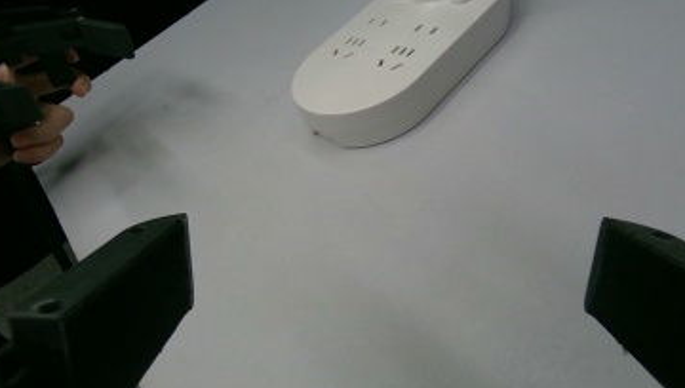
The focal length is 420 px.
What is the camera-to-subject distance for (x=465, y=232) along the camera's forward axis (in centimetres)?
20.1

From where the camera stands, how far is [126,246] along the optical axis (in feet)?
0.253

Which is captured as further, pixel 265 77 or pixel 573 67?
pixel 265 77

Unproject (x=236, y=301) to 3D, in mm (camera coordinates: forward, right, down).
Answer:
(226, -58, 59)

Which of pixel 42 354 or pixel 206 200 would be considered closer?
pixel 42 354

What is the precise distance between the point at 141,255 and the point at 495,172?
7.29 inches

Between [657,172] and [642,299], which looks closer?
[642,299]

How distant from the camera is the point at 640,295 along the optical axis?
0.253 feet

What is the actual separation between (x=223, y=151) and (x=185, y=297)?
24.6cm

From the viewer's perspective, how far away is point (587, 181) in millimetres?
194

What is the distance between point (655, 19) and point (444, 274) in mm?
204

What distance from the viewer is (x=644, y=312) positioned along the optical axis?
0.252ft

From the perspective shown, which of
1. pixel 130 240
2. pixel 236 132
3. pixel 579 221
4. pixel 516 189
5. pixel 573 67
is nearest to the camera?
pixel 130 240

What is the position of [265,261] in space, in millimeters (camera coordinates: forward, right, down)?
(236, -44, 38)

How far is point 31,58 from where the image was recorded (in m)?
0.321

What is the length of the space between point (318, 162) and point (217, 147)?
0.101 m

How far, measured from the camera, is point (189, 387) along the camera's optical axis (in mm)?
203

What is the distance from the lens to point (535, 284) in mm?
173

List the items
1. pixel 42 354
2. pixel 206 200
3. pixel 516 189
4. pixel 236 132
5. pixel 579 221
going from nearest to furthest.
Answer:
pixel 42 354, pixel 579 221, pixel 516 189, pixel 206 200, pixel 236 132

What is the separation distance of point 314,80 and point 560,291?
0.193 meters

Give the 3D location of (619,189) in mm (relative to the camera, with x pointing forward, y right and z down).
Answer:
(185, 126, -2)

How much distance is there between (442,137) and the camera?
24.6 cm

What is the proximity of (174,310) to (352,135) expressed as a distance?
18.6 cm
